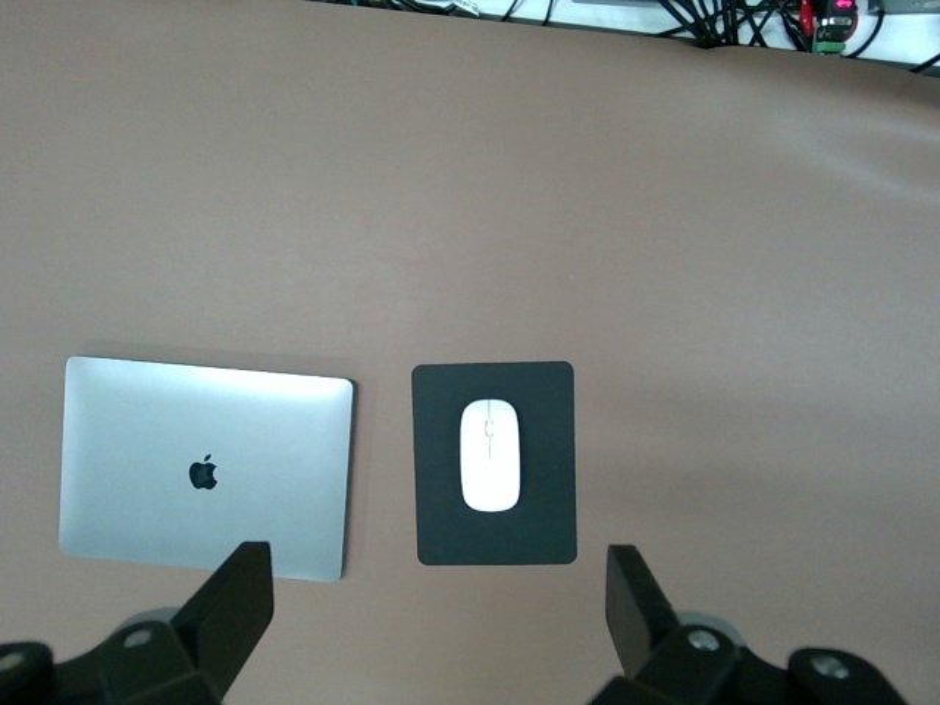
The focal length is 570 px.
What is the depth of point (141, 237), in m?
0.589
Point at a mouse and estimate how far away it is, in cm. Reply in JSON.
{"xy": [488, 422], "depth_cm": 56.3}
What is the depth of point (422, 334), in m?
0.581
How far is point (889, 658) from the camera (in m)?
0.574
